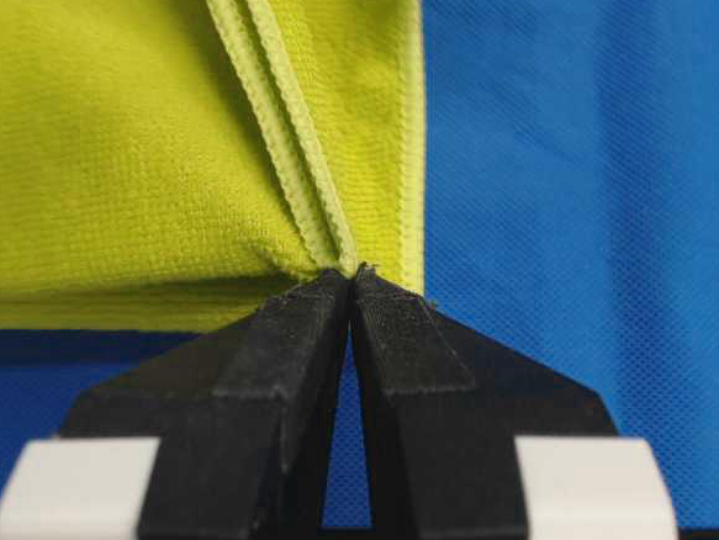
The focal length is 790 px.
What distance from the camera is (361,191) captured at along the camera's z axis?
0.552ft

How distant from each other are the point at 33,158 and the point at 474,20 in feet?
0.325

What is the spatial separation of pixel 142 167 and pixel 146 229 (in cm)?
1.3

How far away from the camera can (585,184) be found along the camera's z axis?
16.5 cm

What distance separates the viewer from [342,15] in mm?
173

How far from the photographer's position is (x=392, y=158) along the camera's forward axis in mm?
170

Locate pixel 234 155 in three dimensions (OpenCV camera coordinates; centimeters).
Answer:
(-2.6, -2.4, 16.4)

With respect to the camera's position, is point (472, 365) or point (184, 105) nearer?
point (472, 365)

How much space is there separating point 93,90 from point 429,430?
122 mm

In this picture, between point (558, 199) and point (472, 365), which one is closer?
point (472, 365)

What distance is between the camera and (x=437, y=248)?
161mm

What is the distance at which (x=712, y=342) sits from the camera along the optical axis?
16.0cm

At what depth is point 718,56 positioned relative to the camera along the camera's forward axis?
17.1 cm

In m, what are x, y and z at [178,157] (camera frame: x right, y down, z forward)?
(-0.037, -0.023, 0.161)

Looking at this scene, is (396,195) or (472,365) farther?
(396,195)

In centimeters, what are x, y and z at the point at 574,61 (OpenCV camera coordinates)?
(4.6, -4.5, 17.0)

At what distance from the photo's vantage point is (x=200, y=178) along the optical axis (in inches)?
6.29

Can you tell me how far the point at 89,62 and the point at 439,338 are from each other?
0.354ft

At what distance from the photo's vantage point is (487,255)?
162 millimetres

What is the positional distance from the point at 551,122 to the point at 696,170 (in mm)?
32
